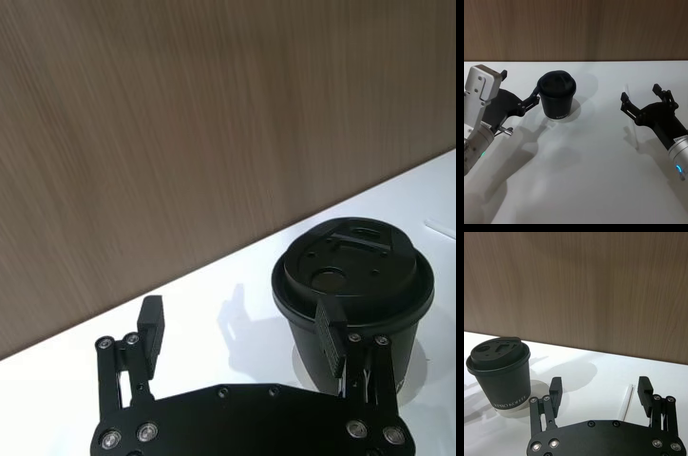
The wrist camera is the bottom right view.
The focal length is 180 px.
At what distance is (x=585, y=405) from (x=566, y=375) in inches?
3.59

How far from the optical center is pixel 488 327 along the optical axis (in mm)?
576

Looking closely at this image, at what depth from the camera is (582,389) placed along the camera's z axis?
0.35 m

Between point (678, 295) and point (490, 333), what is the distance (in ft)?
1.72

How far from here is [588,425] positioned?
113 millimetres

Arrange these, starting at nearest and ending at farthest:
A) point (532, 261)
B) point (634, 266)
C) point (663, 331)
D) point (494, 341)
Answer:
point (494, 341) → point (634, 266) → point (663, 331) → point (532, 261)

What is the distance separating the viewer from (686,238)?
0.932 ft

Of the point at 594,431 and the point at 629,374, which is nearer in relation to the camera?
the point at 594,431

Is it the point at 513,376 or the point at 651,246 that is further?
the point at 651,246

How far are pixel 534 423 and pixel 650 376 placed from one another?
0.29 m

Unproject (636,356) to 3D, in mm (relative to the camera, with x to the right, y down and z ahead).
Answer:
(141, 29, 423)

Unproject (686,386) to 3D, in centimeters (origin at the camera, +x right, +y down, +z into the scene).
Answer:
(21.0, 8.2, 33.5)

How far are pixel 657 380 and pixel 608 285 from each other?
216mm

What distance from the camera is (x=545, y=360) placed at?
445 millimetres

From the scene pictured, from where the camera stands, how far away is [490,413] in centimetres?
31.2

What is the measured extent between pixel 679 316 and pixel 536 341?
1.199ft

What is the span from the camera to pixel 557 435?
109 millimetres

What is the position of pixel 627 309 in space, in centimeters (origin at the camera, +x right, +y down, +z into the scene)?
(10.8, -7.3, 38.0)

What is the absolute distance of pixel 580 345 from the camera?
47.2 centimetres

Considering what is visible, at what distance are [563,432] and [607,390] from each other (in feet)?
0.79

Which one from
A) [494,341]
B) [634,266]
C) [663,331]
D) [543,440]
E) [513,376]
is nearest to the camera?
[543,440]

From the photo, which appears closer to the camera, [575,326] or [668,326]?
[668,326]

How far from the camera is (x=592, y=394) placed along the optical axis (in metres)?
0.34
